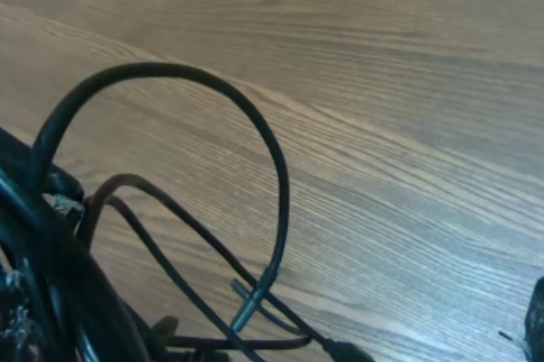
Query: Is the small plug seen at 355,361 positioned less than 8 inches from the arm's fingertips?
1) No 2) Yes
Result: 1) No
